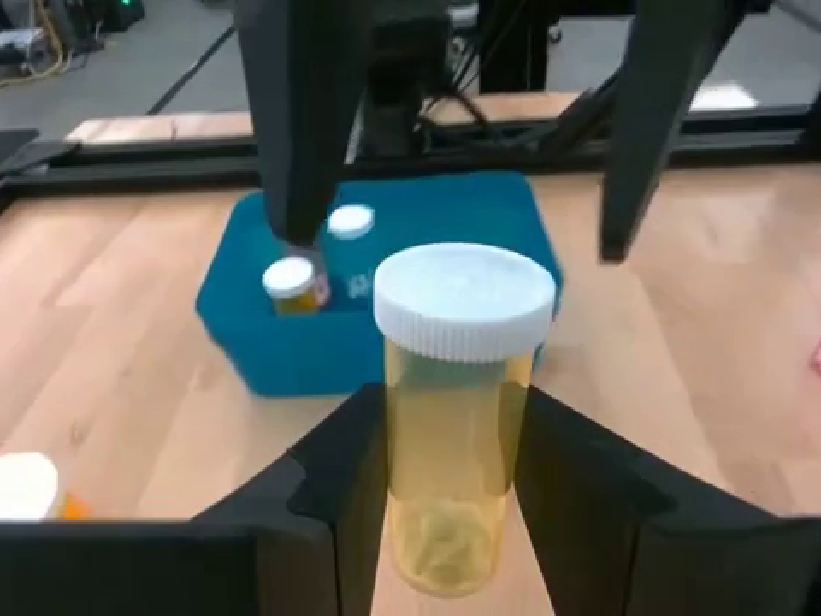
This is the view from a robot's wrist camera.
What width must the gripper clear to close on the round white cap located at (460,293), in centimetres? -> 2.6 cm
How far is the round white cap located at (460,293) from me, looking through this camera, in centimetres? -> 8.1 cm
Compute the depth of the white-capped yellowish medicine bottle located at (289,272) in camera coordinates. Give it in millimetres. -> 298 mm
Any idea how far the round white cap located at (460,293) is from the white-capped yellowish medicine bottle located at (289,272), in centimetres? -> 22.8 cm
